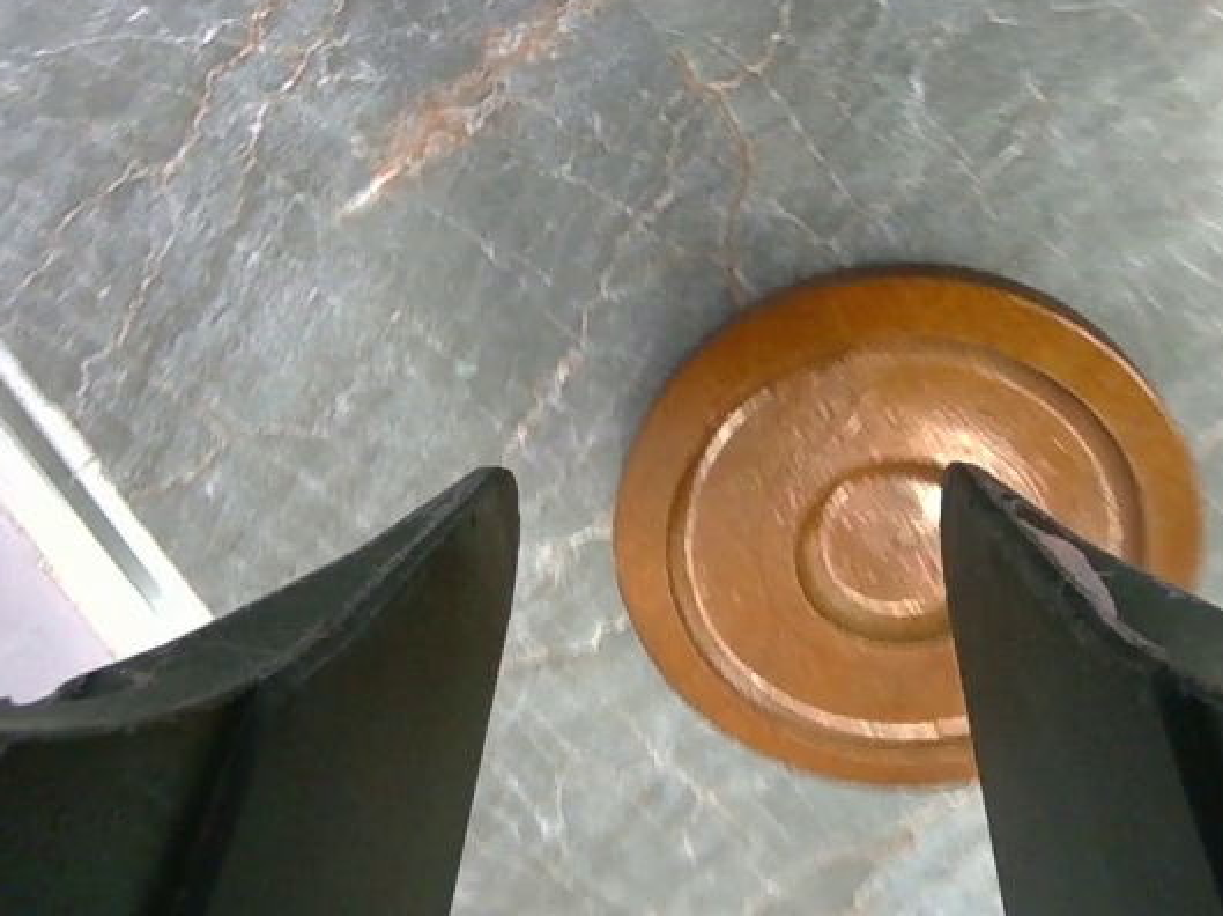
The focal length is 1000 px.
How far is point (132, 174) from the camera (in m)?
0.19
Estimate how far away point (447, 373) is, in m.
0.20
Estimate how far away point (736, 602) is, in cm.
19.9
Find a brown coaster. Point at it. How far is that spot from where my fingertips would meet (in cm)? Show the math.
Where the fingertips would meet: pixel (723, 489), depth ≈ 14.9 cm
Brown coaster: pixel (895, 373), depth ≈ 18.0 cm
Forward = object depth − fingertip depth = 18.0 − 14.9 = 3.1 cm
Right of the fingertips ≈ 3.0 cm
Down from the fingertips ≈ -1.7 cm
Total distance = √(forward² + right² + down²) = √(3.1² + 3.0² + (-1.7)²) = 4.6 cm
